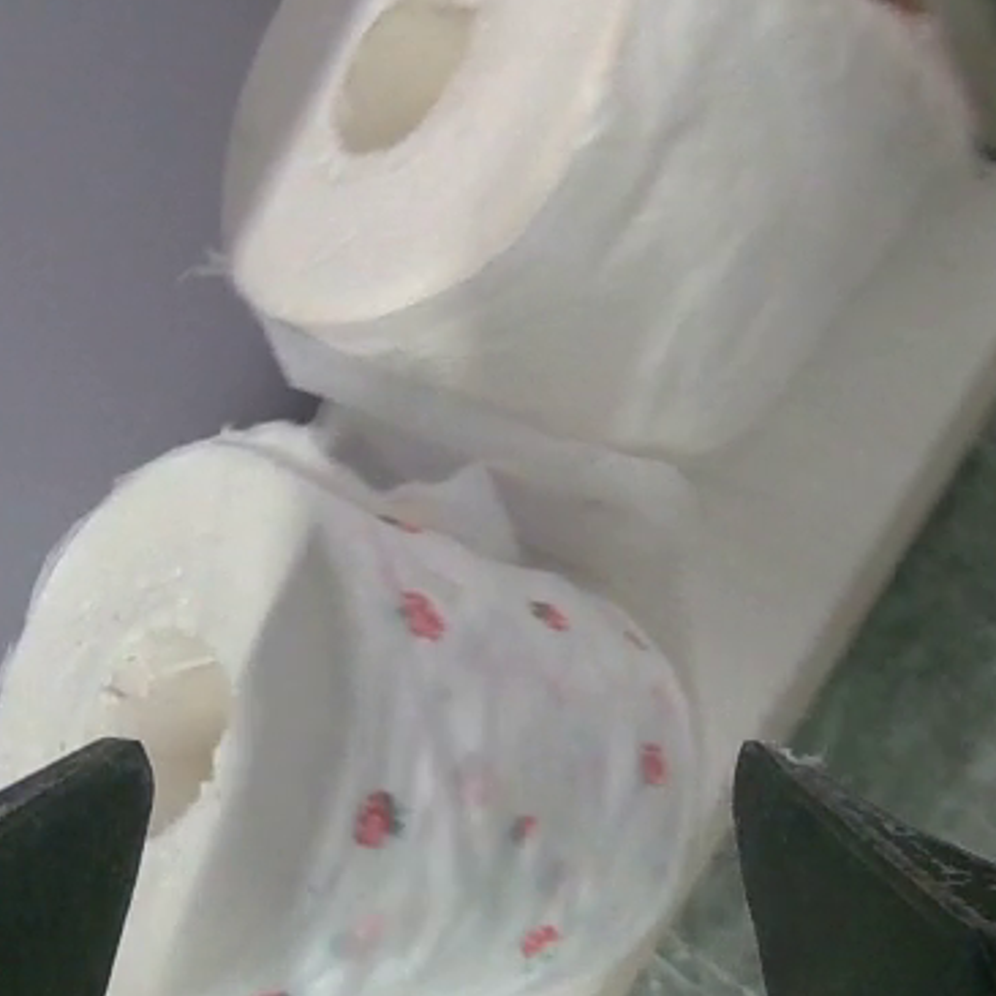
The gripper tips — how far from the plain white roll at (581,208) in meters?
0.11 m.
